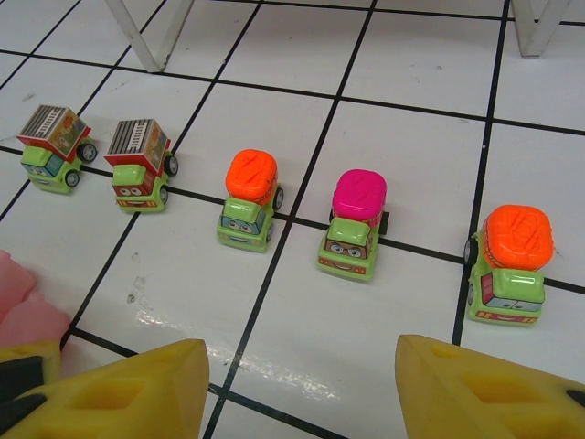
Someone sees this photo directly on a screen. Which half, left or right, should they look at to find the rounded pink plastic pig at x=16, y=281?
left

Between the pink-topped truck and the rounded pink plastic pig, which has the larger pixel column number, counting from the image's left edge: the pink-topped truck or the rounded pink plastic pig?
the pink-topped truck

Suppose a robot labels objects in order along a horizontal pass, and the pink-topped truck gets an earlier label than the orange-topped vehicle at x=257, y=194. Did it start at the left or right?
right

